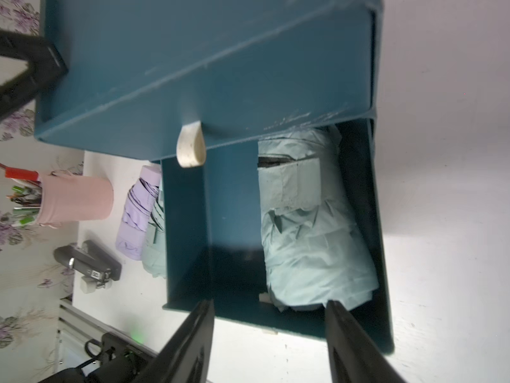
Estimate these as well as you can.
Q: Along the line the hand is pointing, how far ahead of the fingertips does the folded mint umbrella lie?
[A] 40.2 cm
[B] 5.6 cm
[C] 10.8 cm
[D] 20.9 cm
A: B
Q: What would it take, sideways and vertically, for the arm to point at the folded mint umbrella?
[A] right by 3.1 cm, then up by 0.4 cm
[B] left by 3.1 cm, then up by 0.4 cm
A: A
